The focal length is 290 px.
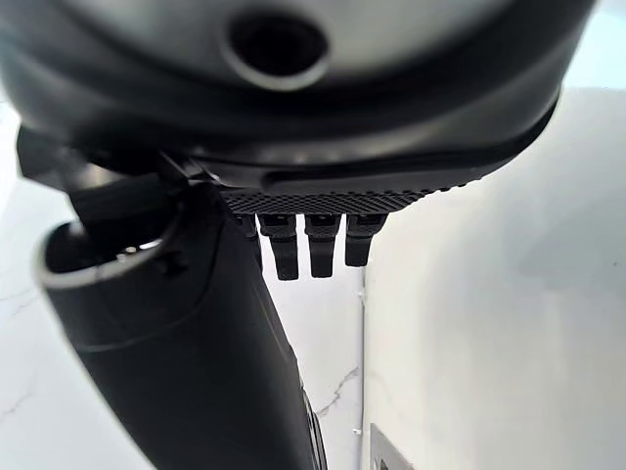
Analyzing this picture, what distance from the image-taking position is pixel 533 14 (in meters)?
0.04

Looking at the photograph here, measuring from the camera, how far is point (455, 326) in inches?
9.93

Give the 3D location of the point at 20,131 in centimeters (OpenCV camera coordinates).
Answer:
(-5.2, -2.0, 5.2)

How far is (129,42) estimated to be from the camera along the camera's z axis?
0.04 metres

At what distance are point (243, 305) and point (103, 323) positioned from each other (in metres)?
0.02

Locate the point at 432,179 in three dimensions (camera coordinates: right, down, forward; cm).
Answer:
(2.7, -1.5, 6.6)

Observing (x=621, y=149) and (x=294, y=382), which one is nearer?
(x=294, y=382)

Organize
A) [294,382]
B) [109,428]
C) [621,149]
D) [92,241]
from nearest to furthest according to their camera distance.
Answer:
[92,241] < [294,382] < [621,149] < [109,428]

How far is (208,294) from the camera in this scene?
0.05 meters

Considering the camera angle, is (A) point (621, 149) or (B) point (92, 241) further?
(A) point (621, 149)

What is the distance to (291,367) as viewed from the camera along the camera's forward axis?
0.277 feet

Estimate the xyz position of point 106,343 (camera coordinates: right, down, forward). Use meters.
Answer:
(-0.034, 0.016, 0.049)

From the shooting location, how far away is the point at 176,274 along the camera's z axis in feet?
0.17

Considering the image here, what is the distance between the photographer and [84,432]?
41.0 centimetres

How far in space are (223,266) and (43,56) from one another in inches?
1.58

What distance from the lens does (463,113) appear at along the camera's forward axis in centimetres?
5.2

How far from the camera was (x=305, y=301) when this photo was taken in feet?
1.62

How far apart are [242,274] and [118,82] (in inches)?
1.50

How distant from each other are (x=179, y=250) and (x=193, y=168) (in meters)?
0.02

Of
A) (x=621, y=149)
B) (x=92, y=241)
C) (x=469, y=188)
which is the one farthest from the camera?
(x=469, y=188)

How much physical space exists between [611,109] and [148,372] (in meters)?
0.19

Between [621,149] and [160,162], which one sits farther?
[621,149]

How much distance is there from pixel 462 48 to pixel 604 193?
0.427 feet
